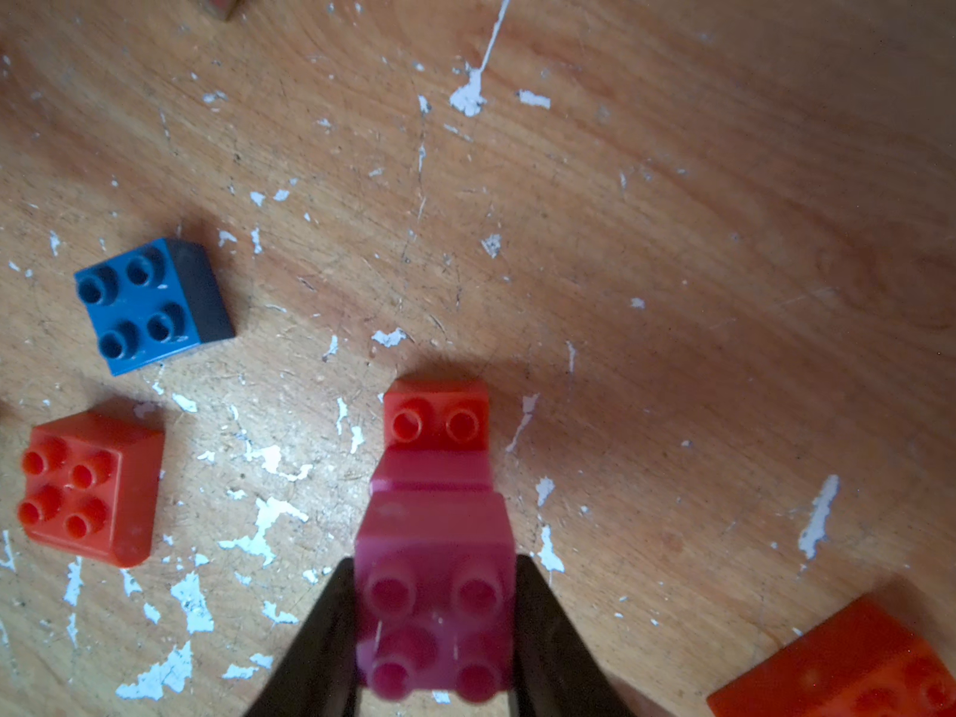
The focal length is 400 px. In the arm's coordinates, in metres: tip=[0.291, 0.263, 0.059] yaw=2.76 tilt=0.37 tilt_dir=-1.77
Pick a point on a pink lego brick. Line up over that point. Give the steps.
Pink lego brick: pixel (434, 558)
Where the gripper would land: (438, 579)
Offset right in the picture ≈ 0.000 m
Offset up in the picture ≈ 0.018 m
Picture right, in the arm's axes = (cos(yaw), sin(yaw)) = (cos(2.76), sin(2.76)) = (-0.928, 0.372)
Picture up, in the arm's axes = (-sin(yaw), cos(yaw)) = (-0.372, -0.928)
Move = offset right × picture right + offset up × picture up = 0.000 × (-0.928, 0.372) + 0.018 × (-0.372, -0.928) = (-0.007, -0.017) m
New position = tip + move = (0.291, 0.263) + (-0.007, -0.017) = (0.284, 0.246) m
Length of the move = √((-0.007)² + (-0.017)²) = 0.018 m
Lined up before the move (within 0.02 m)? 0.018 < 0.02, so yes
